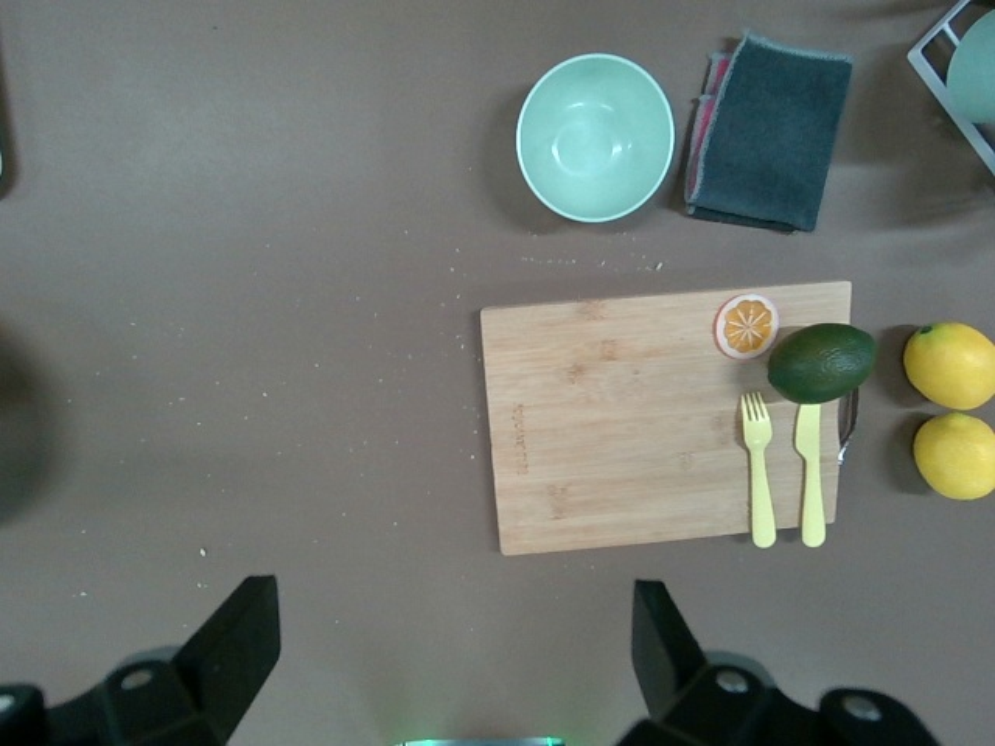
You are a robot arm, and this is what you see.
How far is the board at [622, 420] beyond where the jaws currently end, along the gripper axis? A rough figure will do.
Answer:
Estimated 38 cm.
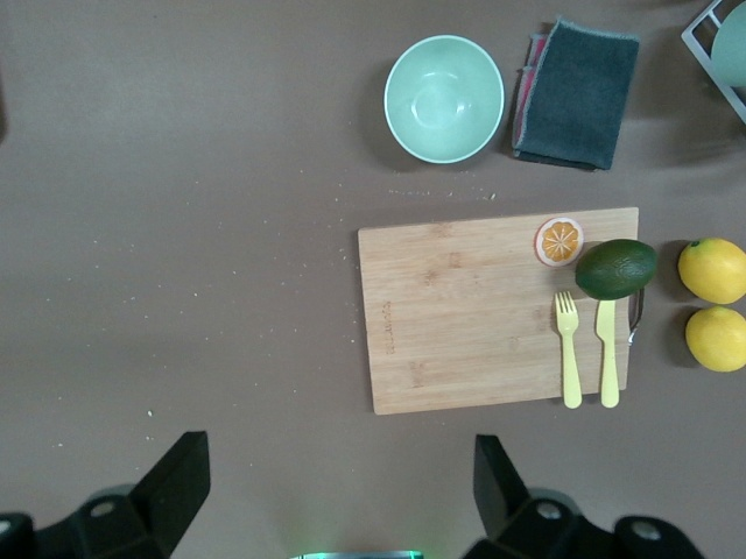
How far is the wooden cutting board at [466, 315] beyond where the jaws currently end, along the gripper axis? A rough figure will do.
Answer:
Estimated 38 cm.
